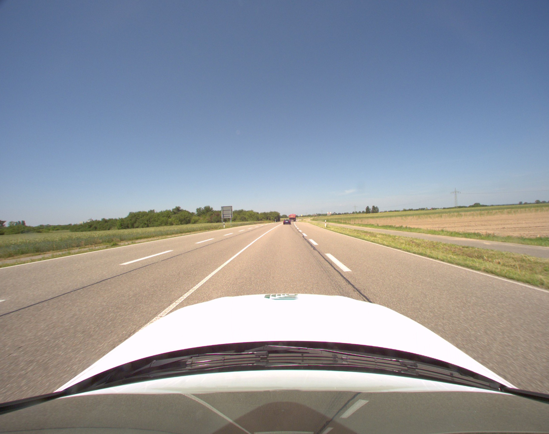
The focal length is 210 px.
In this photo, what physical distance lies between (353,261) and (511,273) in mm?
3851

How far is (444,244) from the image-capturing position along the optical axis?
34.5 feet

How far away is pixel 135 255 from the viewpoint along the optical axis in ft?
29.3

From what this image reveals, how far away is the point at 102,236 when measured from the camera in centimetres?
2215

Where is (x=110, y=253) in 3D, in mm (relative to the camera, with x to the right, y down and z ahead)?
(-7837, 1746, 9569)

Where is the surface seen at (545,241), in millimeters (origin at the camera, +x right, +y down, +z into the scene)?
(12828, 1215, 9846)

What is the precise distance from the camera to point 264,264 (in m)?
6.79

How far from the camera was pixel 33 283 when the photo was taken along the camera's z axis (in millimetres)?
5131

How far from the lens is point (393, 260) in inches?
284

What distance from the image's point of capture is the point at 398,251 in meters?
9.29

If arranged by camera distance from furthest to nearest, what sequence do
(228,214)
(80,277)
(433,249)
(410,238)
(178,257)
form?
(228,214) → (410,238) → (433,249) → (178,257) → (80,277)

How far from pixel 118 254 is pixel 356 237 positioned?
14.9m

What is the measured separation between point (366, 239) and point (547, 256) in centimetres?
770

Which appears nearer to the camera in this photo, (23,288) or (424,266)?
(23,288)

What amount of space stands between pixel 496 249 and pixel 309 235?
1118cm

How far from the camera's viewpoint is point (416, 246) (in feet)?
37.9

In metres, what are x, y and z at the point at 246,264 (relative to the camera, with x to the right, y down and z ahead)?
(-1.06, 1.60, 6.82)

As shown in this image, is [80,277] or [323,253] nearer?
[80,277]

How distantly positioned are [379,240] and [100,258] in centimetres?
1484

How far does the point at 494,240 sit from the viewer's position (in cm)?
1153

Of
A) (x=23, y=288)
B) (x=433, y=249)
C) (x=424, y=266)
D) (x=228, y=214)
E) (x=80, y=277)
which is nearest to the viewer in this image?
(x=23, y=288)

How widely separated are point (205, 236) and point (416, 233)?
728 inches

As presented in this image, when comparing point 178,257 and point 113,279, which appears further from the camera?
point 178,257
